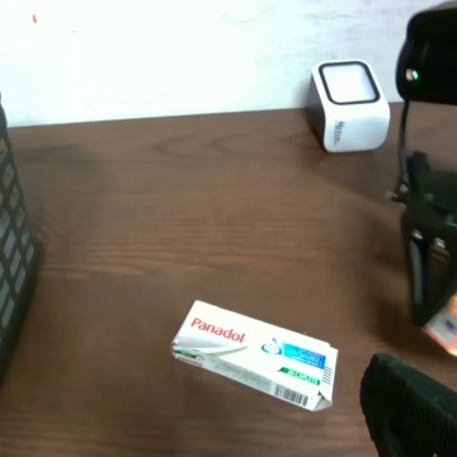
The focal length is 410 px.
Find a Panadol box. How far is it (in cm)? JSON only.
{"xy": [281, 362], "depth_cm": 32.7}
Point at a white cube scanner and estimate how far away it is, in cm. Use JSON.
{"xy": [345, 103], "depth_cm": 54.1}
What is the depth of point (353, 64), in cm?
57.3
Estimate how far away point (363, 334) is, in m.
0.368
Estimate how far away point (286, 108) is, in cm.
66.9
